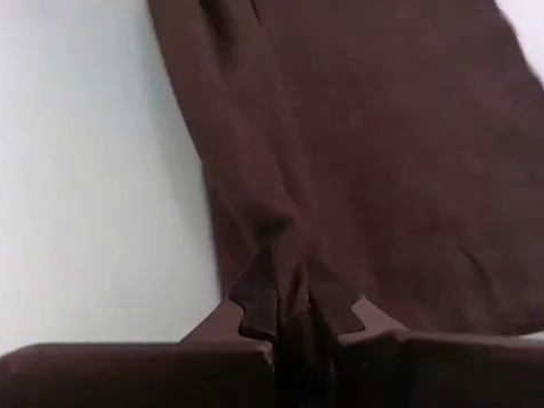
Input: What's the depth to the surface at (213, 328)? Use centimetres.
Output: 6.2
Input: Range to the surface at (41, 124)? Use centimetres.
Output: 19.4
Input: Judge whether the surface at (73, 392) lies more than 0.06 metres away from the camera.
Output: no
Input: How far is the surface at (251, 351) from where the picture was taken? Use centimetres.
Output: 3.5
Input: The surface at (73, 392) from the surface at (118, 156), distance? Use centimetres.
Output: 17.4
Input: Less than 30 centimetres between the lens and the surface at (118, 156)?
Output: yes
